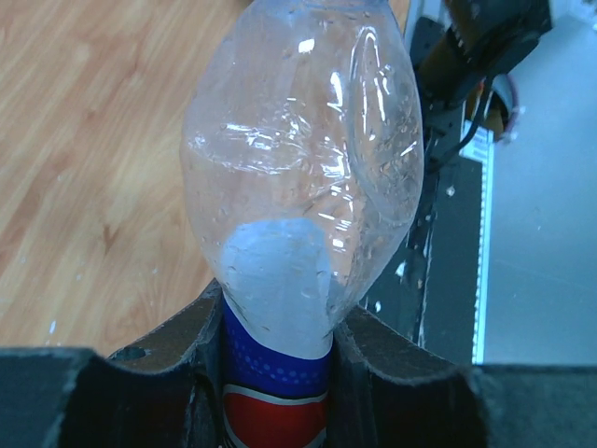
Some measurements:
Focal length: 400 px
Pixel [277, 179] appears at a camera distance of 3 inches.
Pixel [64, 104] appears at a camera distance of 13 inches.
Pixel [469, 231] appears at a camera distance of 16 inches.
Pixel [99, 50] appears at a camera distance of 14 inches.
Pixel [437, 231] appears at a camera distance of 16 inches.
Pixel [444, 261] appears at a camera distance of 15 inches.
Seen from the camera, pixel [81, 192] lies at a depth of 12 inches.
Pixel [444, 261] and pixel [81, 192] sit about 13 inches from each other.
